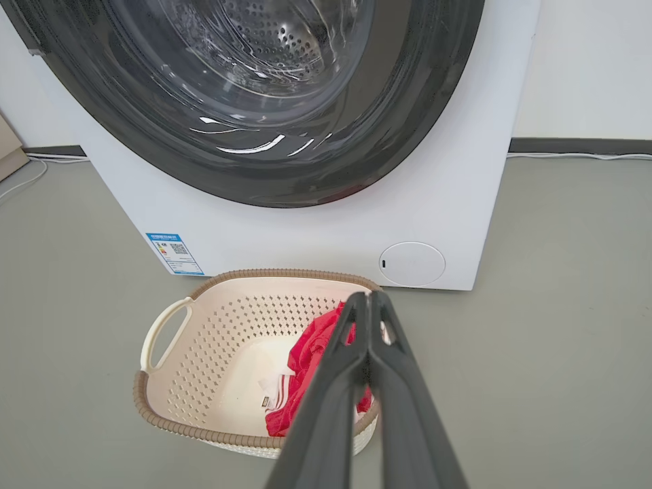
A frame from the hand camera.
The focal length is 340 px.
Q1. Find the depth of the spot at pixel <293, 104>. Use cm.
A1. 41.4 cm, roughly.

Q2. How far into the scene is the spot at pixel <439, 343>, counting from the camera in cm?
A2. I'd estimate 53.3 cm.

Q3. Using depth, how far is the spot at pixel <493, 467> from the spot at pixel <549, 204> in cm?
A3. Just about 57.8 cm.

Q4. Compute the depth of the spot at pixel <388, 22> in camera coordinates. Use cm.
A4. It's 29.8 cm away.

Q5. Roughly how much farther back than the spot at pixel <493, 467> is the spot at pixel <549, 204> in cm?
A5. Looks like 31.3 cm.

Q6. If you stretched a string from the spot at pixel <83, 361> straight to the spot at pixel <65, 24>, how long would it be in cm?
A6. approx 55.0 cm

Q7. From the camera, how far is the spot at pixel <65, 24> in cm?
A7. Estimated at 38.0 cm.

